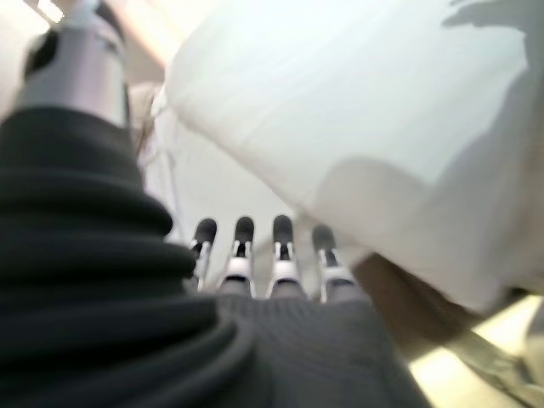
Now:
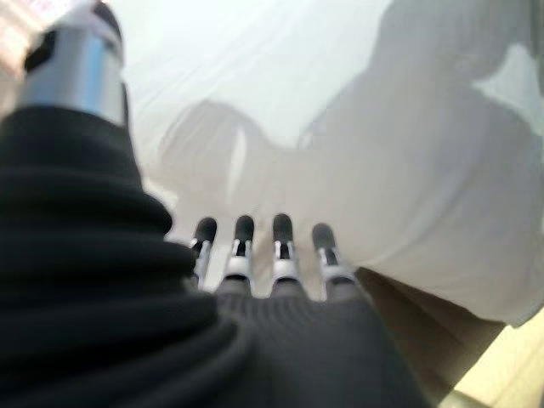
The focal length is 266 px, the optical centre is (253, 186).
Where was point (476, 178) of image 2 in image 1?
[455, 197]
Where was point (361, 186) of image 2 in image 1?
[368, 189]
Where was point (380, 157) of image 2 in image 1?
[386, 170]
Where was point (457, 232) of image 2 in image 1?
[430, 232]
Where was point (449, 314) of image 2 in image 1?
[433, 294]
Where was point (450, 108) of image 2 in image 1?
[451, 140]
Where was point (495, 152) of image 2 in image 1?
[479, 179]
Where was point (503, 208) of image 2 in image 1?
[473, 222]
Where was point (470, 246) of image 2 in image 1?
[438, 243]
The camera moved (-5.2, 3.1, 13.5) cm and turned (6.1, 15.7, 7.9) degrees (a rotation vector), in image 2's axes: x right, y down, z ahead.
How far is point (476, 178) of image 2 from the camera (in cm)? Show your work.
In image 1: (455, 197)
Lens distortion: too large to triangulate
Depth ≈ 24.4 cm
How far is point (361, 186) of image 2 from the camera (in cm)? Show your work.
In image 1: (368, 189)
Lens distortion: small
With the camera's turn undone = (368, 189) rotated by (-6.1, -15.7, -7.9) degrees = (291, 206)
Disparity in x = 291 - 361 = -70 px
Pixels from centre = 291 - 253 = 38 px
Depth = (focal length * move right - pixels from centre * move ahead) / disparity = (266 * (-5.2) - 38 * 13.5) / (-70) = (-1383.2 - 513) / (-70) = -1896.2 / (-70) = 27.1 cm
